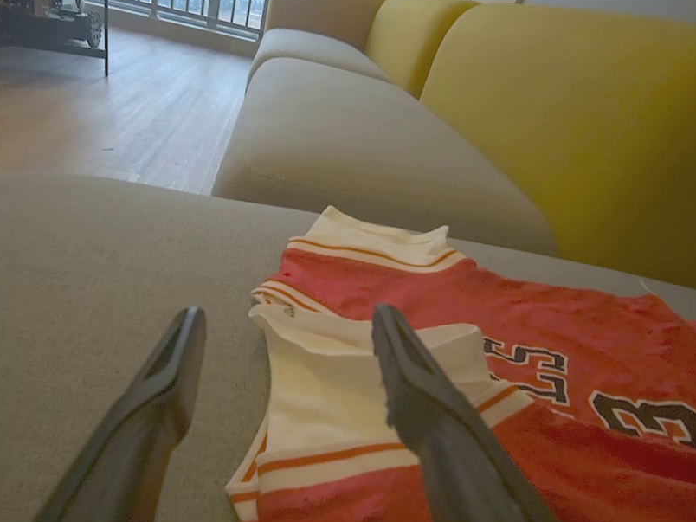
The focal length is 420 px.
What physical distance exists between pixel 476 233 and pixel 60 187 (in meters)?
0.57

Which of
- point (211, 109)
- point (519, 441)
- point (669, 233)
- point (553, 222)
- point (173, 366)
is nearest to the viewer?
point (173, 366)

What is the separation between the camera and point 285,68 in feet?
4.22

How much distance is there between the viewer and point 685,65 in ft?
2.26

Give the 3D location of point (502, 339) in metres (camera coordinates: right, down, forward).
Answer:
(0.111, 0.058, 0.324)

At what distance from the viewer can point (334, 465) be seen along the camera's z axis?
7.14 inches

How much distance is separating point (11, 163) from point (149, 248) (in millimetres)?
1134

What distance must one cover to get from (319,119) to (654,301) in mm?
644

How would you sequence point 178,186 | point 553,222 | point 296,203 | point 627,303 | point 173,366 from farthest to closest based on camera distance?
point 178,186 → point 553,222 → point 296,203 → point 627,303 → point 173,366

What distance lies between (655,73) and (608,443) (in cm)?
70.3

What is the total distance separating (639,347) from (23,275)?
1.521ft

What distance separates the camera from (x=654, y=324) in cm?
39.5

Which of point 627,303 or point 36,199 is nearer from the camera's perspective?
point 36,199

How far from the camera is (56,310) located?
0.750ft

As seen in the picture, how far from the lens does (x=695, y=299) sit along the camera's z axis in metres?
0.57

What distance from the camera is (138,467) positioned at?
0.06 m

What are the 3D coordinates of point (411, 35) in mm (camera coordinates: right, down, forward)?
(259, -944, 1858)

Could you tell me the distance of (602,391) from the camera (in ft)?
1.00

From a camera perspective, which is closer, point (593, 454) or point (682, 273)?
point (593, 454)

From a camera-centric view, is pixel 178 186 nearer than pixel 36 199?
No

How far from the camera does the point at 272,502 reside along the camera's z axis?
0.16 metres

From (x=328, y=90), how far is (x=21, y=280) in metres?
1.02

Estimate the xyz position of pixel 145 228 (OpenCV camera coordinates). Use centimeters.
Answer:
(-16.7, -2.8, 33.2)
